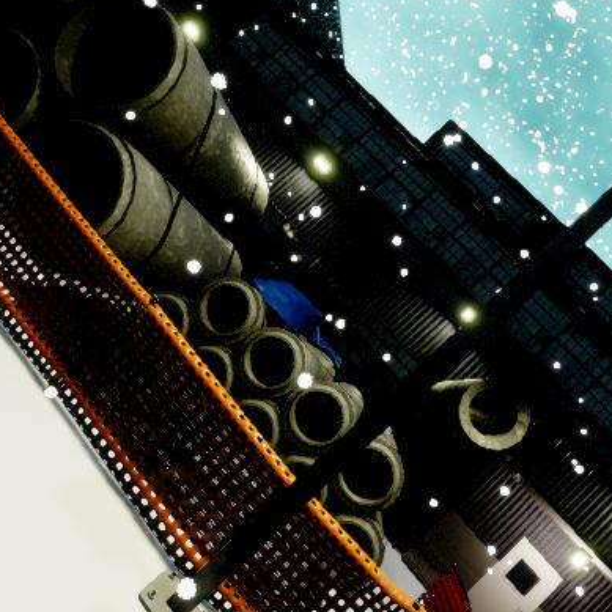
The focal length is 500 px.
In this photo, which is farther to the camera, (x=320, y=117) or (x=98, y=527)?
(x=320, y=117)

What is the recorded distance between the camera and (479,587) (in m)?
13.9

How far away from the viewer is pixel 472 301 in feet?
42.9

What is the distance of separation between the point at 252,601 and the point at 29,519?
1.93m

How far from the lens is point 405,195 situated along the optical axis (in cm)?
1393

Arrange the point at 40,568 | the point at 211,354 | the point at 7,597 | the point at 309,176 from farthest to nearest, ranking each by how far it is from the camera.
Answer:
1. the point at 309,176
2. the point at 211,354
3. the point at 40,568
4. the point at 7,597

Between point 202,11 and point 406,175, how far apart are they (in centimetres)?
830

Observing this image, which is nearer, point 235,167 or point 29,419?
point 29,419

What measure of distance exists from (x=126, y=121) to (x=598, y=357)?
12.1 meters

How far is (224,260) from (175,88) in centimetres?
433

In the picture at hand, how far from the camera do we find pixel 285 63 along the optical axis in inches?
594

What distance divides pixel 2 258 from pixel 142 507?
8.92 ft

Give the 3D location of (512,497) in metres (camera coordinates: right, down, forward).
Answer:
(5.89, 5.40, 14.05)

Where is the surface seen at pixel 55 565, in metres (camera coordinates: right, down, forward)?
(-1.57, 1.64, 3.42)

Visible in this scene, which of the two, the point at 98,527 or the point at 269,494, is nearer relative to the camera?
the point at 98,527

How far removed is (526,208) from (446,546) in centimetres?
1088

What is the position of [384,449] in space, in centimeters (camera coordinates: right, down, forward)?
(118, 207, 736)

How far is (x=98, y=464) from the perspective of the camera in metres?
4.65

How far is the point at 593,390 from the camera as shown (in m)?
12.4

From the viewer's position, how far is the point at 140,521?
4521mm

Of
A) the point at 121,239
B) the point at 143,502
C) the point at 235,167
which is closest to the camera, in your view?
the point at 143,502

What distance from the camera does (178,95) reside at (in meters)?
7.35

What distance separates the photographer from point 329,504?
7.61 metres
